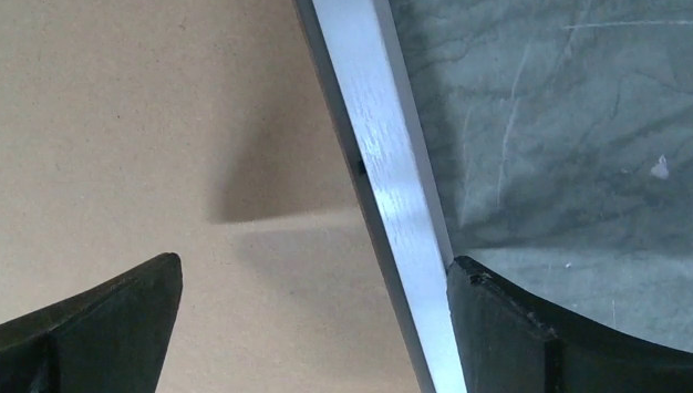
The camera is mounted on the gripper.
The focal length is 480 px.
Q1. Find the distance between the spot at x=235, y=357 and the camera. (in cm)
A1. 20.7

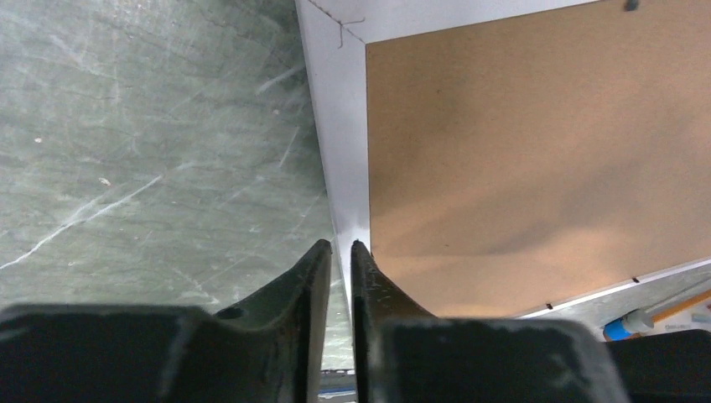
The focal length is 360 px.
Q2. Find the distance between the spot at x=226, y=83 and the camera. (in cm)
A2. 10.9

